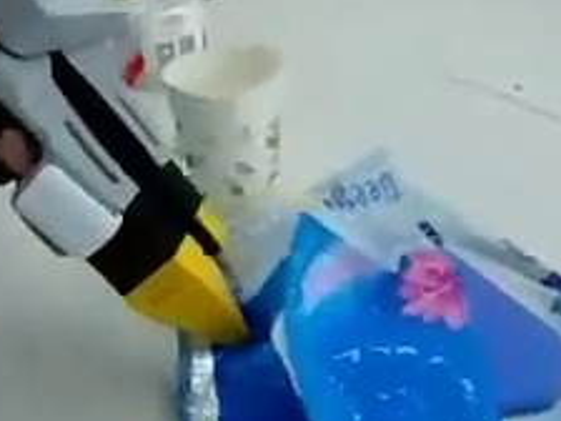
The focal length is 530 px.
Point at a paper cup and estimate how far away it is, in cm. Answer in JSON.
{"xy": [241, 124], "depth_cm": 25.5}
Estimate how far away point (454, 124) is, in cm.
38.7
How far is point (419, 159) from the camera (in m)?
0.346
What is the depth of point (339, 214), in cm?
27.5
